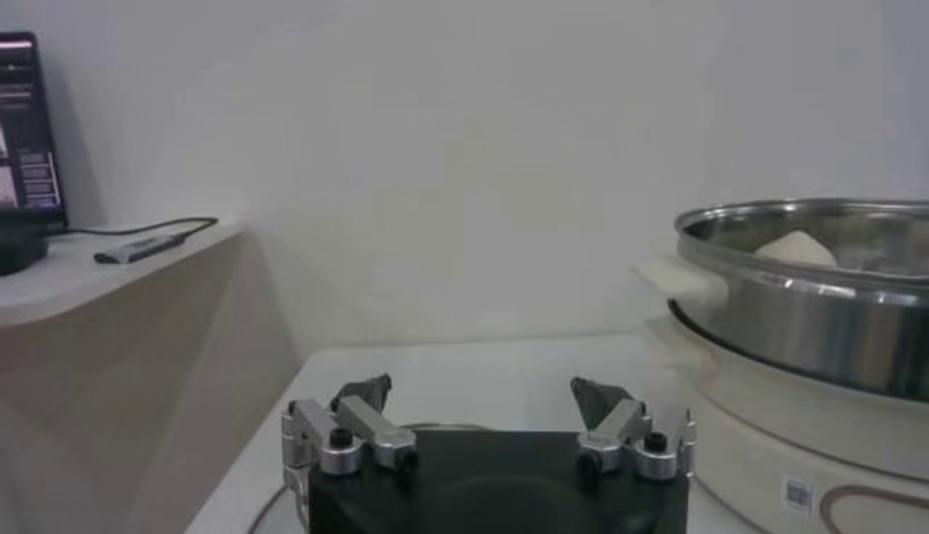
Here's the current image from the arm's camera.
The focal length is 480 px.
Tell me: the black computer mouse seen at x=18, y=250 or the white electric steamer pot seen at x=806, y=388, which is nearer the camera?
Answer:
The white electric steamer pot.
